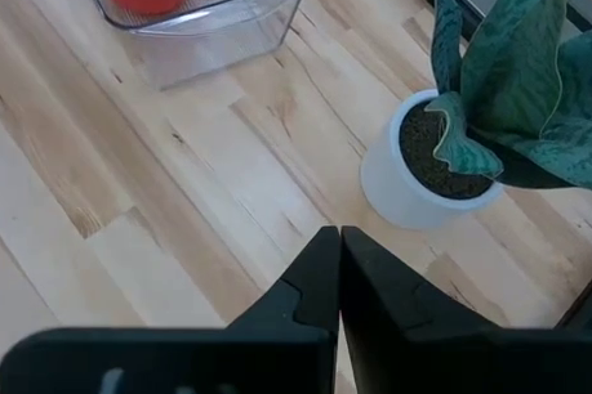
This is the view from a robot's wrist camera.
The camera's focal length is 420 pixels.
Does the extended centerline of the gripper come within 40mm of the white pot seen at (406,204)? no
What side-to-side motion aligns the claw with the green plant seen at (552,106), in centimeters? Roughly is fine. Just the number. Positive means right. 10
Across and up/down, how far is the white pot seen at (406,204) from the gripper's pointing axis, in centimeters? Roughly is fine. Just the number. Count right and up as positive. [7, -8]
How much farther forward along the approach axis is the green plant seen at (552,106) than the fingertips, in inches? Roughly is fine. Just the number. 4
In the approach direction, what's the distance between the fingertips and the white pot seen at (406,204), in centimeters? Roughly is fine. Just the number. 19
